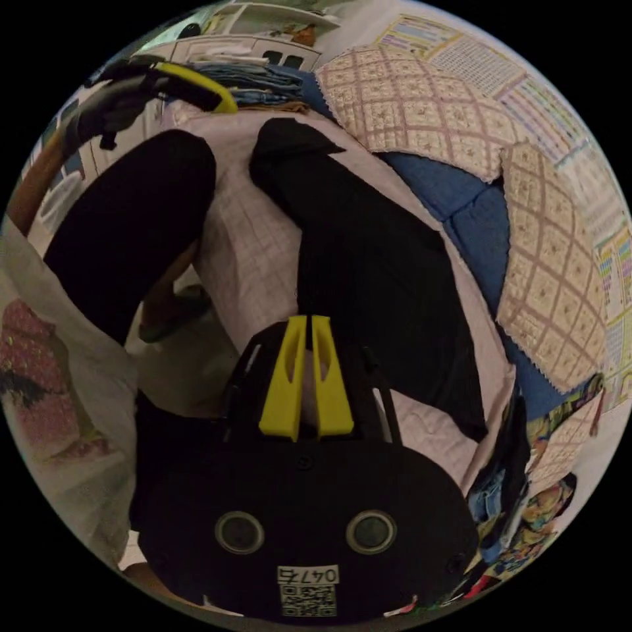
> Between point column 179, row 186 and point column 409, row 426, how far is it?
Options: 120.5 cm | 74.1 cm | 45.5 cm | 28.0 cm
45.5 cm
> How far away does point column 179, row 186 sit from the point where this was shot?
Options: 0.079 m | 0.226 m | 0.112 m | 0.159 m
0.159 m
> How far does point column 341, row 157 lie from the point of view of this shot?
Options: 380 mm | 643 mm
380 mm
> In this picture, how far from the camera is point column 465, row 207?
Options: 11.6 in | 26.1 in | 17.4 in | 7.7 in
17.4 in
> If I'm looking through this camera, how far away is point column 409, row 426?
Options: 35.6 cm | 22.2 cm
22.2 cm
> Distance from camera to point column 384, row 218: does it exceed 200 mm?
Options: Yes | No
Yes
